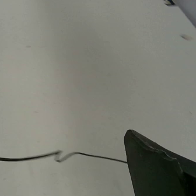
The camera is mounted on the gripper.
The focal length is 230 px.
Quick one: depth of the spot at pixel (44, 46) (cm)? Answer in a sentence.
From the lens, the spot at pixel (44, 46) is about 58 cm away.
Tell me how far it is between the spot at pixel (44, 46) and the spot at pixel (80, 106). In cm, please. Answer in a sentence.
A string stretched from the spot at pixel (44, 46) to the spot at pixel (80, 106) would measure 21 cm.
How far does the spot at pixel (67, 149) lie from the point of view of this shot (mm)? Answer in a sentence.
In this image, the depth of the spot at pixel (67, 149) is roughly 421 mm.
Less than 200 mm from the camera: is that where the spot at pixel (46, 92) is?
no
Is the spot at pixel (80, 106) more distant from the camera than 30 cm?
yes
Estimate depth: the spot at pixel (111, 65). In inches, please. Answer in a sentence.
In this image, the depth of the spot at pixel (111, 65) is roughly 23 in.
